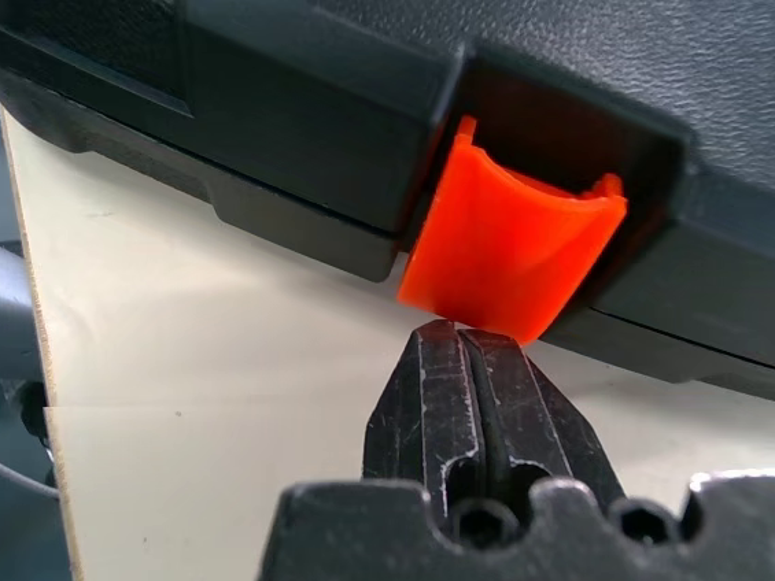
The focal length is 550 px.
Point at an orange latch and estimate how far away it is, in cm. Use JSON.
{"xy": [510, 243], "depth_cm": 7.8}
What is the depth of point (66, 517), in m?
0.097
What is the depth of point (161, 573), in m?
0.098
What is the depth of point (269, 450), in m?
0.111
